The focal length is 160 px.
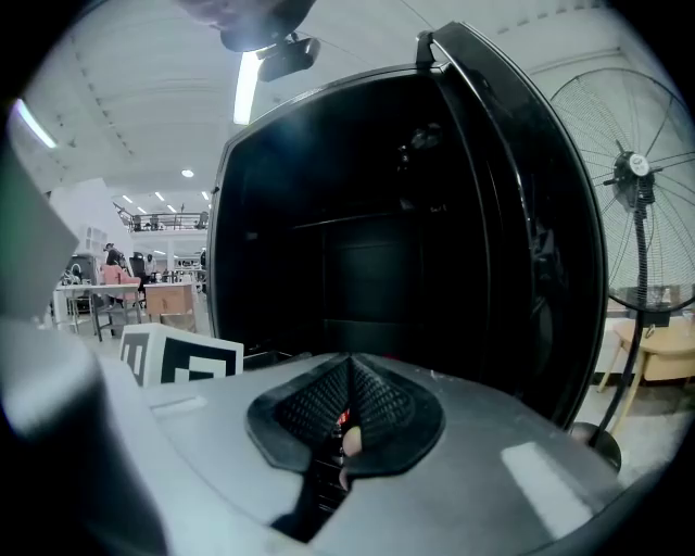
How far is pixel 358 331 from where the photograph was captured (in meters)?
0.445

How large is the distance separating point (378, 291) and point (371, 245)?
12.4cm

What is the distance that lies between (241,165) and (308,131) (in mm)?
127

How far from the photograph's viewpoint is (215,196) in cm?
19.6

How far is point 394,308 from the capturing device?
1.347 ft

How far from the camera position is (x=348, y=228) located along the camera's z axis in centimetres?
45.4

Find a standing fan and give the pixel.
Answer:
[641, 217]

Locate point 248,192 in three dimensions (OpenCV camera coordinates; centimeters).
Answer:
(-17.5, -13.9, 23.4)

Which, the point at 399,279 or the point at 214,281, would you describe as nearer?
the point at 214,281

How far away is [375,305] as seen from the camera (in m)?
0.432

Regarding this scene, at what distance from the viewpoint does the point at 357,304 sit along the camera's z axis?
44.9 centimetres

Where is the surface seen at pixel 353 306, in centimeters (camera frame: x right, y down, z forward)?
(0.8, 9.1, 45.3)

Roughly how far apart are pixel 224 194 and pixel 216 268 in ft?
0.373

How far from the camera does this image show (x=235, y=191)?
213mm

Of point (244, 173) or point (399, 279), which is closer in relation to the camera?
point (244, 173)

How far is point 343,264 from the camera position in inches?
18.22

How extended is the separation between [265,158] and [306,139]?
0.084m

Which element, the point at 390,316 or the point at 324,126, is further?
the point at 390,316

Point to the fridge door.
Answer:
(512,196)
